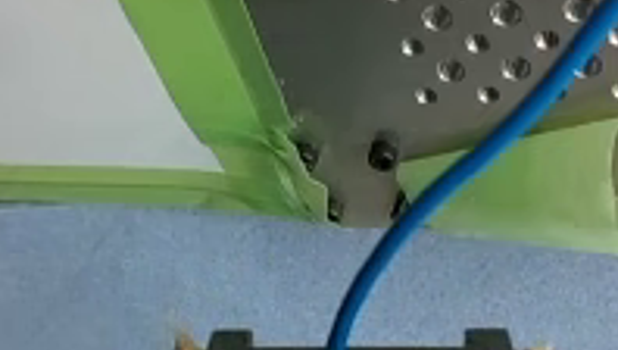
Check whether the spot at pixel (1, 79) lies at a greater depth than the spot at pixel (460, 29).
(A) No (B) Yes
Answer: B
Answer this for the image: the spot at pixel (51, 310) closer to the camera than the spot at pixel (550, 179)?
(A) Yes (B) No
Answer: B
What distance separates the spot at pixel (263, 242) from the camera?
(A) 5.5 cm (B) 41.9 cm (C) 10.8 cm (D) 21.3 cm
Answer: B
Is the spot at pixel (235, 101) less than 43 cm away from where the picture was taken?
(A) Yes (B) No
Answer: A
